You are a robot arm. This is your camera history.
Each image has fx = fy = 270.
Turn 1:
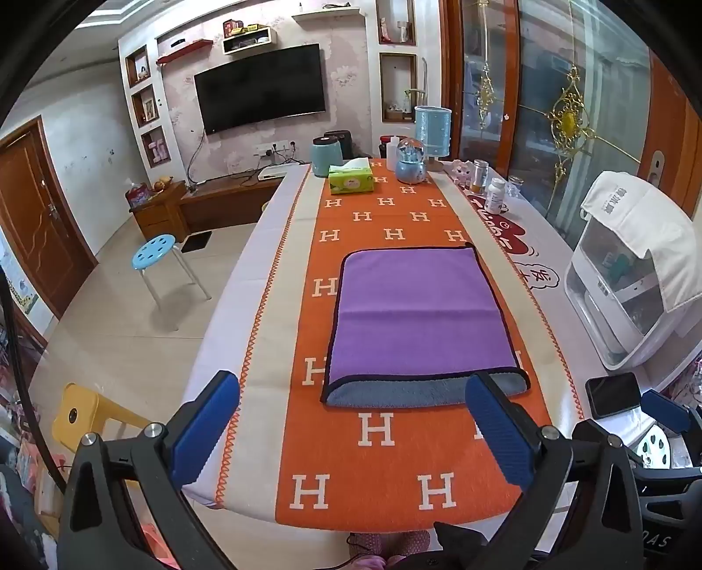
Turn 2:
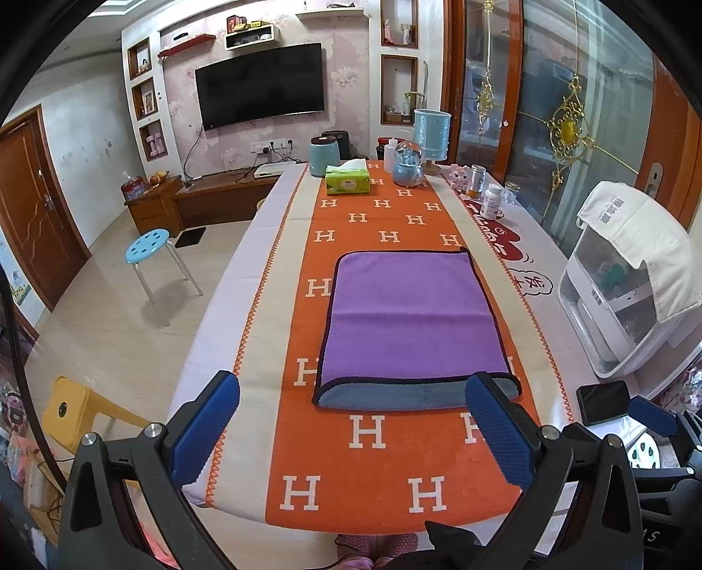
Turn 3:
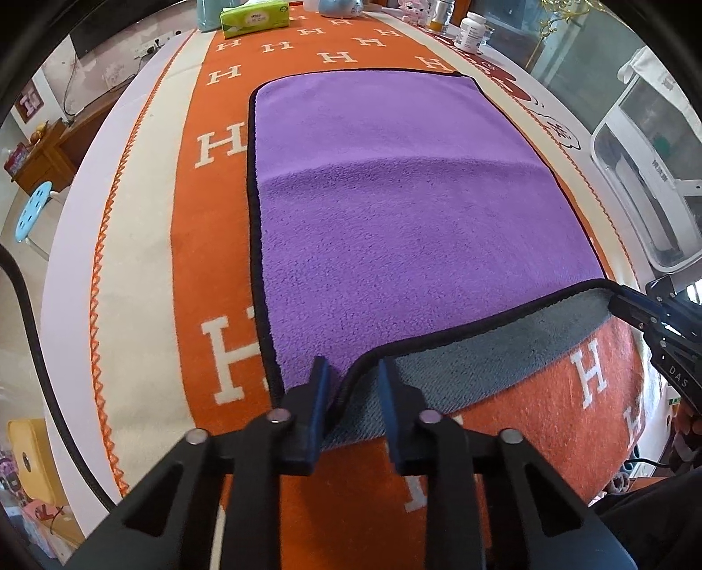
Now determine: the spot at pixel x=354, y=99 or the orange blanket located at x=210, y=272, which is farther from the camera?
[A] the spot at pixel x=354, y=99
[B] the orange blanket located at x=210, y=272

A

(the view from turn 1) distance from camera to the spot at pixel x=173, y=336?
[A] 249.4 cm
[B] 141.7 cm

B

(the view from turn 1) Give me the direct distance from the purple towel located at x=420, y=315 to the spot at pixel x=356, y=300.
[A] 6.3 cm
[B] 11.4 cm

B

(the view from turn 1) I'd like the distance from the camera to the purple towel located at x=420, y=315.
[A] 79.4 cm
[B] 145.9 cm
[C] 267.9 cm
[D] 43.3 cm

D

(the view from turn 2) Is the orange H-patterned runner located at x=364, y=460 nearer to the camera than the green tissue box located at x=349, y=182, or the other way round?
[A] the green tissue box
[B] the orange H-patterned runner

B

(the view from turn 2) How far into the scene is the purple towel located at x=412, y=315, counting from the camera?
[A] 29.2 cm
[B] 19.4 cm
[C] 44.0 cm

C

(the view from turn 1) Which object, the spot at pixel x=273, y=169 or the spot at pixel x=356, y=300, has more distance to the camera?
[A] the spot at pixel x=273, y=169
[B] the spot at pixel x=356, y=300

A

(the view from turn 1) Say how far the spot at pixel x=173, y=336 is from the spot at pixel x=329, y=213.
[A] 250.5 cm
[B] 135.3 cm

B

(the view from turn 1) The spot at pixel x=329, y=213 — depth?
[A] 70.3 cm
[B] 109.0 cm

A

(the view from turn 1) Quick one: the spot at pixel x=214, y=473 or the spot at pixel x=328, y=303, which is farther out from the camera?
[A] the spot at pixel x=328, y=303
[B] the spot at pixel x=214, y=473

A

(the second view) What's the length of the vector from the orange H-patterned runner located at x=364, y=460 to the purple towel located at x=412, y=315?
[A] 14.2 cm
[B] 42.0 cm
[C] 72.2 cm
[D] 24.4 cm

D

